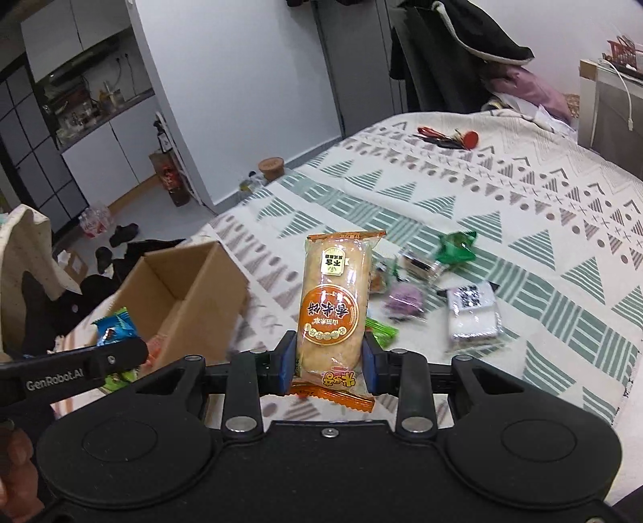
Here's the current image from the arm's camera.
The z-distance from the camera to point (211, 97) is 119.5 cm.
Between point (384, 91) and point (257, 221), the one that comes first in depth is point (257, 221).
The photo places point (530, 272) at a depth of 30.1 cm.
